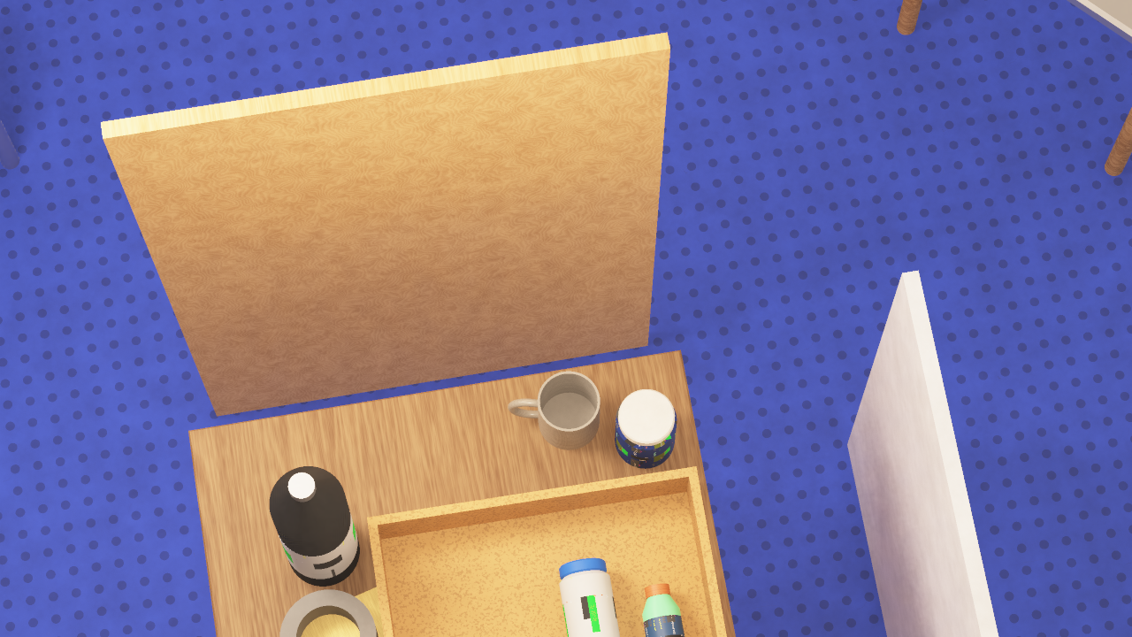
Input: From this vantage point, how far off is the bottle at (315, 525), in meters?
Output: 3.38 m.
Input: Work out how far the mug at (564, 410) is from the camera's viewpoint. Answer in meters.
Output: 3.68 m.
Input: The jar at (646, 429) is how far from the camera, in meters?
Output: 3.56 m.
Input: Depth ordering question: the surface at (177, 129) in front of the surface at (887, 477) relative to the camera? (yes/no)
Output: Yes.
